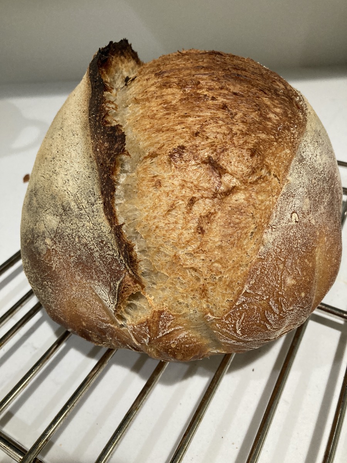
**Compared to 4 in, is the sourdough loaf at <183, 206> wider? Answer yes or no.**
Yes.

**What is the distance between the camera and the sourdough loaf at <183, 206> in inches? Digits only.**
15.4

